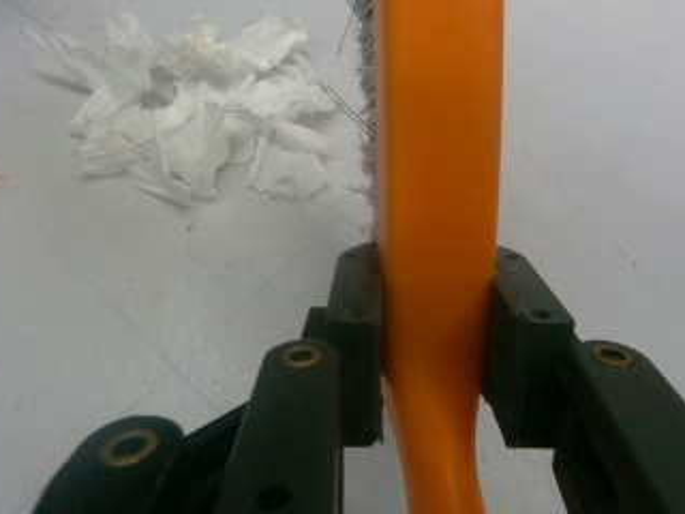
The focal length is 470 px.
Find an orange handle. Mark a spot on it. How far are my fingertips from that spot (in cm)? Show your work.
Where the fingertips would meet: at (423, 283), depth ~ 11.2 cm
Orange handle: at (439, 54), depth ~ 8.0 cm
Ahead = object depth - fingertip depth = 8.0 - 11.2 = -3.2 cm
Right of the fingertips ~ 0.0 cm
Down from the fingertips ~ -4.1 cm
Total distance = sqrt(ahead**2 + right**2 + down**2) = sqrt((-3.2)**2 + 0.0**2 + (-4.1)**2) = 5.2 cm
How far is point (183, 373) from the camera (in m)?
0.169
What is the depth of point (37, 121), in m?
0.259
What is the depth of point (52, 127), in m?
0.254
